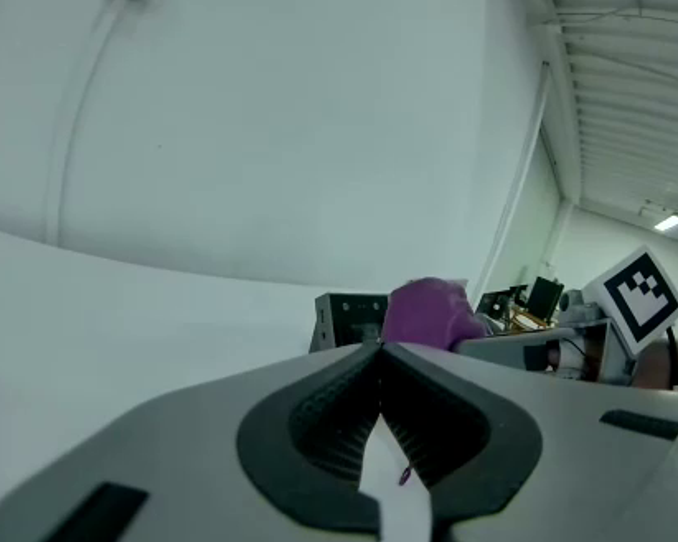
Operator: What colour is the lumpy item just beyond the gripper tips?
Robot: It is purple.
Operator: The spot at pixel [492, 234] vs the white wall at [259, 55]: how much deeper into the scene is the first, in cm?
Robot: 106.6cm
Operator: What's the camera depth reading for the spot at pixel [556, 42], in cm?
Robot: 83.9cm
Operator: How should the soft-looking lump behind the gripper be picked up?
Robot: Close the jaws gently around its middle and lift it slowly.
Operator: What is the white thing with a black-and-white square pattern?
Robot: It is a fiducial marker, like an ArUco tag.
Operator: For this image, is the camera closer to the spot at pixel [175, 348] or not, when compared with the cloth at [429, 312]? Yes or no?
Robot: no
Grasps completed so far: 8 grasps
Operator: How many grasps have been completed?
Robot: 8 grasps have been completed.
